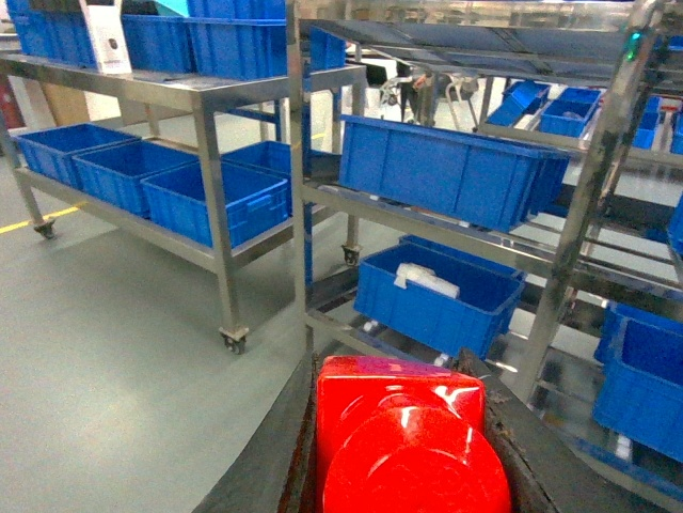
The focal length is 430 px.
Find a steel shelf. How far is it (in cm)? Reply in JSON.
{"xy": [598, 192], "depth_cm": 72.0}
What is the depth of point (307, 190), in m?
1.11
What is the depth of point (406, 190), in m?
1.01
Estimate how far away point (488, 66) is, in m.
1.18
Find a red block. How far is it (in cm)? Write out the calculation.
Location: (404, 438)
Edge pixels: (315, 434), (485, 434)
Span in pixels = 485 - 315 = 170 px
Physical span ~ 2.8 cm
Depth = focal length * physical span / span in pixels = 430 * 2.8 / 170 = 7.1 cm
